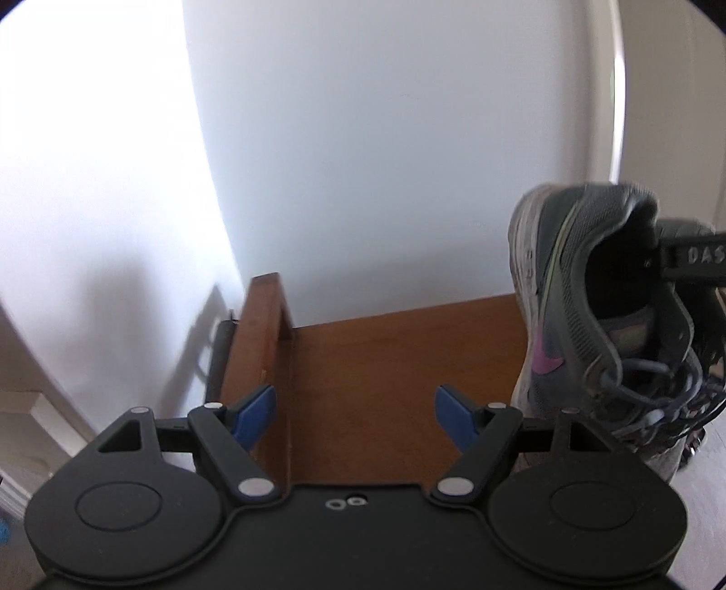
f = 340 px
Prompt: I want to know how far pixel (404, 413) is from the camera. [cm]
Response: 32.8 centimetres

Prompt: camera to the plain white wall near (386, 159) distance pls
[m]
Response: 0.416 metres

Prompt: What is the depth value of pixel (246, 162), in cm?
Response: 39.2 centimetres

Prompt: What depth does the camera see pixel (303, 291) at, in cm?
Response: 52.0 centimetres

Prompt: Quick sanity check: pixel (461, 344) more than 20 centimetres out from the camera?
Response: yes

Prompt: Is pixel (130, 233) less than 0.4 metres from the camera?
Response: yes

